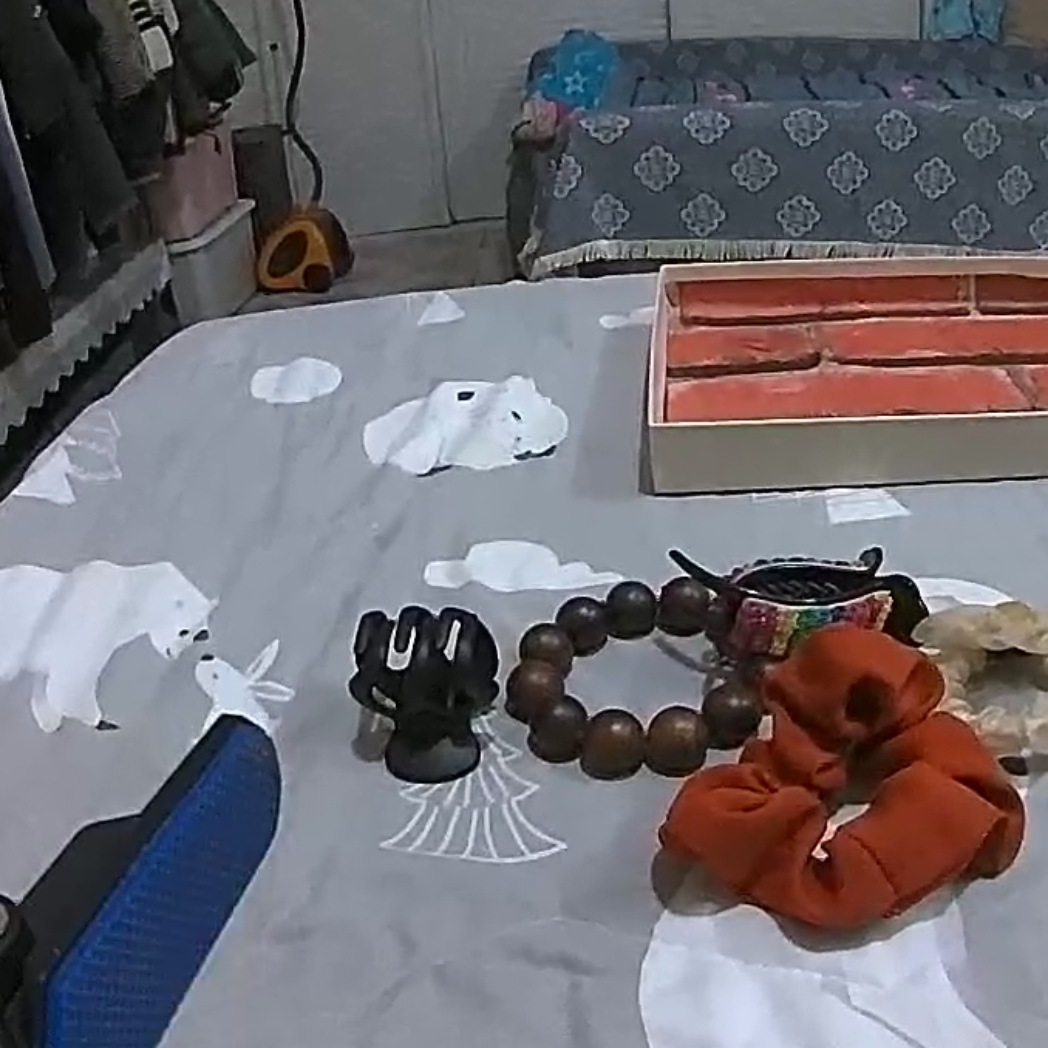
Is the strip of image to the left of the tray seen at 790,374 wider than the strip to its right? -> Yes
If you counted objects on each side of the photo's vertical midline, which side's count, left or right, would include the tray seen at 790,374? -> Right
